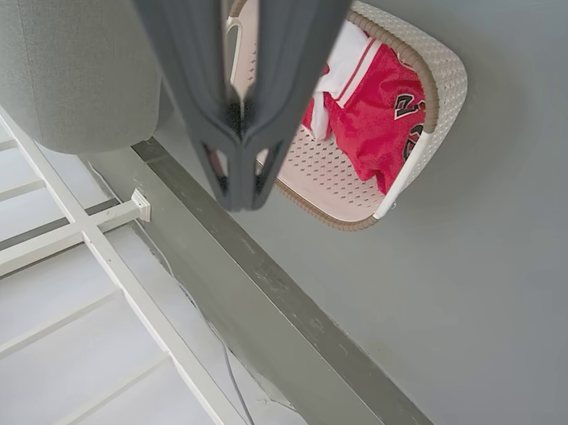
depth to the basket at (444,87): 36.7 centimetres.
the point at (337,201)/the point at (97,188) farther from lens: The point at (97,188).
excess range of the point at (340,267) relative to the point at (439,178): 18.9 centimetres.
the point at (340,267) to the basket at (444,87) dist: 40.4 centimetres.
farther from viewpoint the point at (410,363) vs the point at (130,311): The point at (130,311).
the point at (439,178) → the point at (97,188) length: 109.4 centimetres.
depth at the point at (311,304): 78.5 centimetres.
